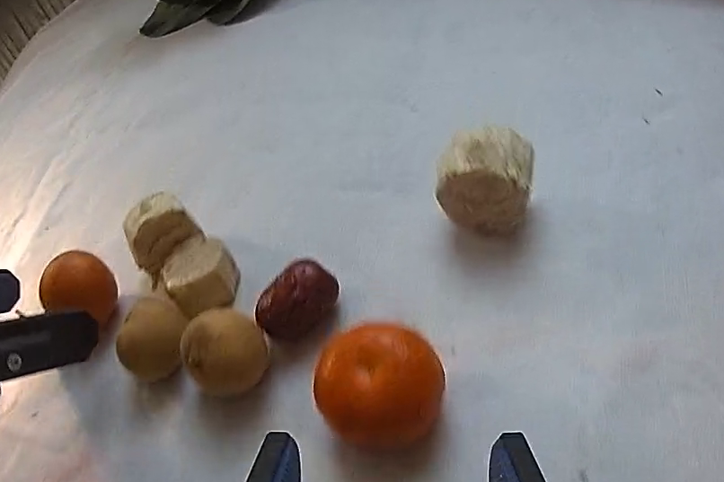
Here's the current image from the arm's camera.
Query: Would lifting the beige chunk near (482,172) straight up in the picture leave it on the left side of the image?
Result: no
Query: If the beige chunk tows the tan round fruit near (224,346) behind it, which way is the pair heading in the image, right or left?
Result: right
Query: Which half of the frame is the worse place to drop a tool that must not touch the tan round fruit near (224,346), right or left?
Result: left
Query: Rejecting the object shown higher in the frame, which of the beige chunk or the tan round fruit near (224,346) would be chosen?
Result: the tan round fruit
